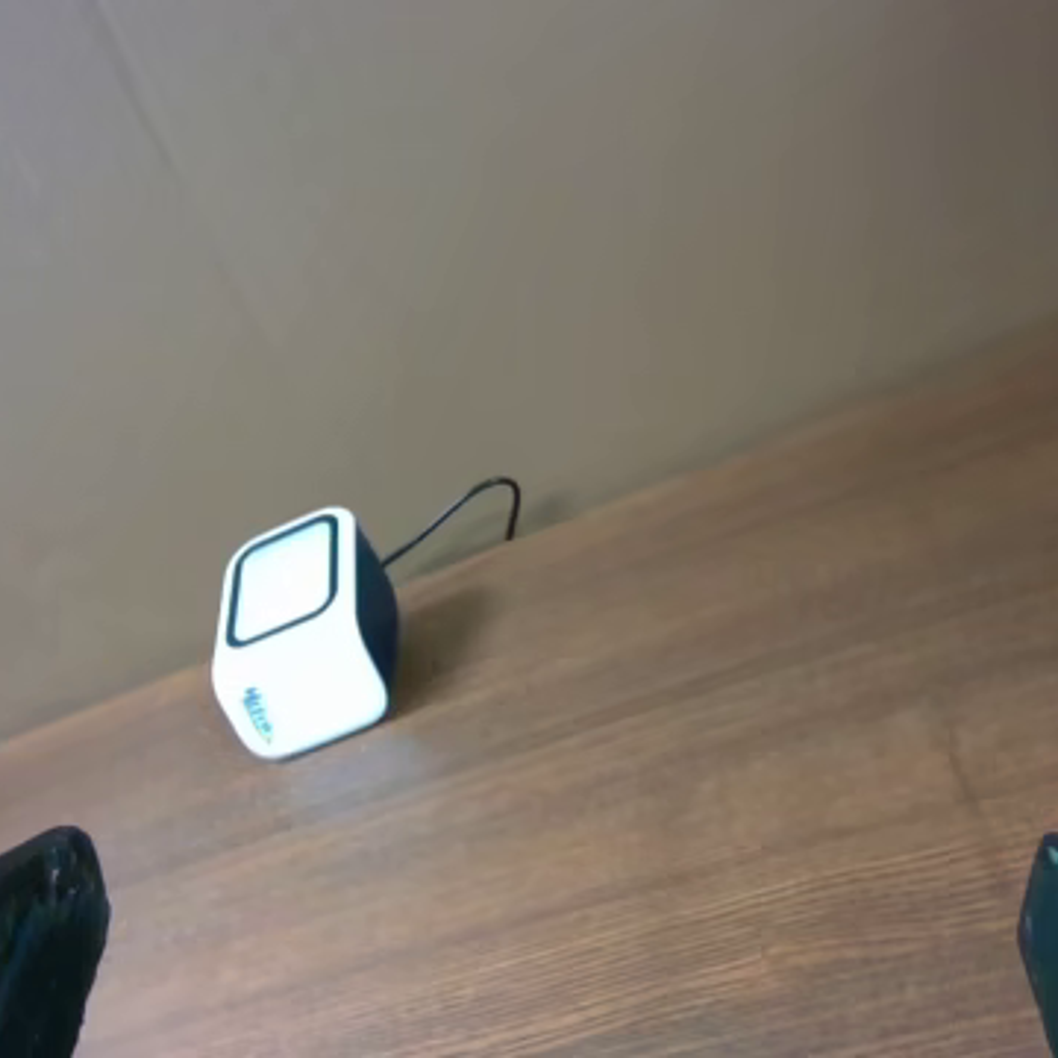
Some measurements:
Q: Find the true width of the white barcode scanner. Measure in centimeters. Roughly is fine.
A: 11
Q: What depth does the camera see the white barcode scanner at? Measure in centimeters. Roughly is fine.
A: 52
